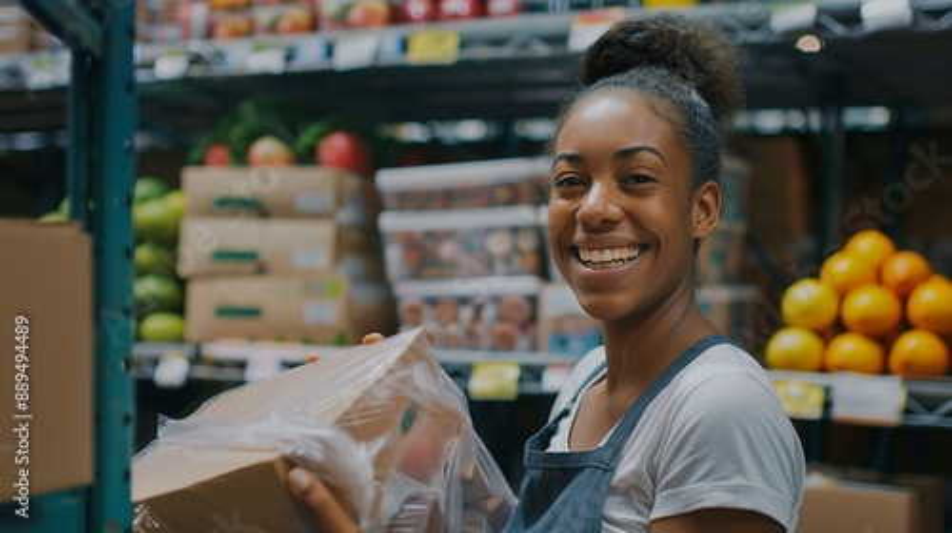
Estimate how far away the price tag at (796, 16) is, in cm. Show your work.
Edge pixels: (769, 20), (816, 15)
Real size ≈ 9.4 cm
Size in pixels = √((816 - 769)² + (20 - 15)²) = 47 px
Focal length ≈ 1090 px
Depth = focal length · real size / size in pixels = 1090 · 9.4 / 47 = 218.0 cm
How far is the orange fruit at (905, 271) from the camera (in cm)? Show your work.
Edge pixels: (886, 286), (922, 255)
Real size ≈ 9.8 cm
Size in pixels = √((922 - 886)² + (286 - 255)²) = 48 px
Depth = focal length · real size / size in pixels = 1090 · 9.8 / 48 = 222.5 cm
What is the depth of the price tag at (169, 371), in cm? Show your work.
Edge pixels: (171, 350), (171, 388)
Real size ≈ 9.4 cm
Size in pixels = 388 - 350 = 38 px
Depth = focal length · real size / size in pixels = 1090 · 9.4 / 38 = 269.6 cm
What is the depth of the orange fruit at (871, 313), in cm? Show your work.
Edge pixels: (840, 311), (902, 311)
Real size ≈ 12.7 cm
Size in pixels = 902 - 840 = 62 px
Depth = focal length · real size / size in pixels = 1090 · 12.7 / 62 = 223.3 cm
